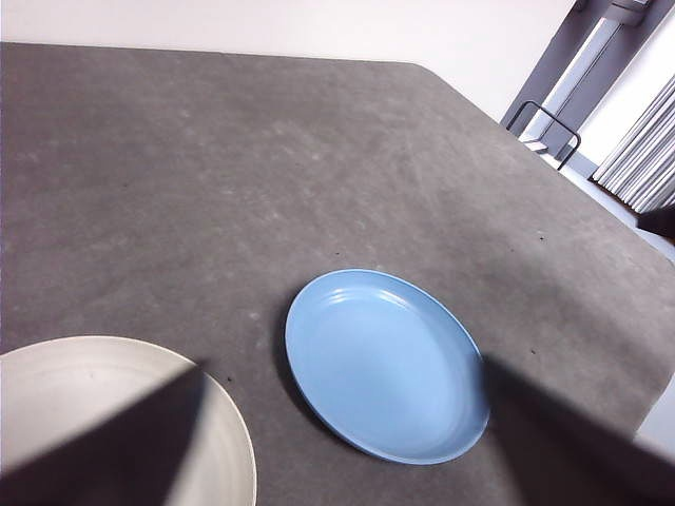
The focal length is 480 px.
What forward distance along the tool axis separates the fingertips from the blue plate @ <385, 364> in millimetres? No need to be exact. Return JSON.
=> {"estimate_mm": 277}
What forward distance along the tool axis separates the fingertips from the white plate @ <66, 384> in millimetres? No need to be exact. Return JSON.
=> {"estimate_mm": 173}
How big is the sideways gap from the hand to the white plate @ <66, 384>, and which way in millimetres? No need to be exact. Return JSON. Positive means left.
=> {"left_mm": 192}
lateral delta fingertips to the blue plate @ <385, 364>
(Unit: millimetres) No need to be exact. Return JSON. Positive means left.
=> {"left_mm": -36}
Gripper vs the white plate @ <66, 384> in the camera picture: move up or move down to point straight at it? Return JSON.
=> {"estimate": "down"}
